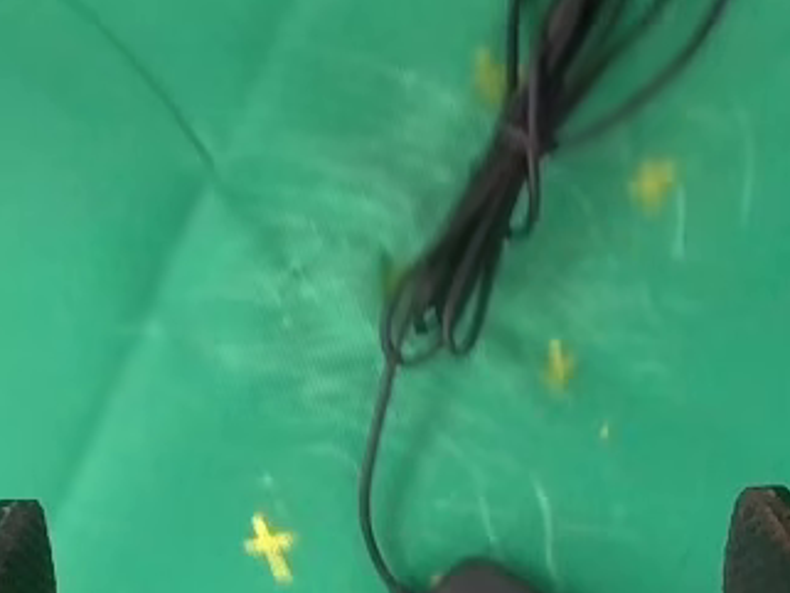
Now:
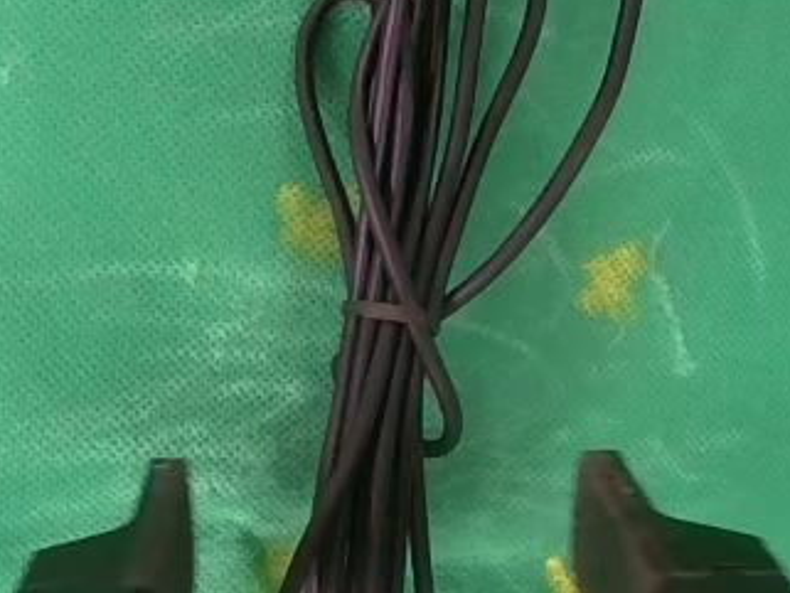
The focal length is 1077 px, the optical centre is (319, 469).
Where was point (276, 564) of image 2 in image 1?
[394, 275]
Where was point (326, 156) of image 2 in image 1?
[513, 38]
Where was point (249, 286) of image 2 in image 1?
[440, 101]
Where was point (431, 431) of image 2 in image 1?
[515, 224]
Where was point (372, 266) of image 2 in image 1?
[517, 109]
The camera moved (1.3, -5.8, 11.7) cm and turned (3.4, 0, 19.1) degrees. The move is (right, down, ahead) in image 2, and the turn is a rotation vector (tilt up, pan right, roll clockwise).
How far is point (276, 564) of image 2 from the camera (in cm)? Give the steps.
Same point in image 1: (394, 275)
Lens distortion: small
Without the rotation = (394, 275) rotated by (-3.4, 0, -19.1) degrees = (337, 326)
Shift in y = 326 − 564 = -238 px
Pixels from centre = 326 − 469 = -143 px
Depth = (focal length × move down − pixels from centre × move ahead) ÷ shift = (1077 × (-5.8) − (-143) × 11.7) ÷ (-238) = (-6246.6 − (-1673.1)) ÷ (-238) = -4573.5 ÷ (-238) = 19.2 cm
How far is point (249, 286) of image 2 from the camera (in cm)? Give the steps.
Same point in image 1: (440, 101)
Lens distortion: small
Without the rotation = (440, 101) rotated by (-3.4, 0, -19.1) degrees = (323, 151)
Shift in y = 151 − 286 = -135 px
Pixels from centre = 151 − 469 = -318 px
Depth = (focal length × move down − pixels from centre × move ahead) ÷ shift = (1077 × (-5.8) − (-318) × 11.7) ÷ (-135) = (-6246.6 − (-3720.6)) ÷ (-135) = -2526 ÷ (-135) = 18.7 cm
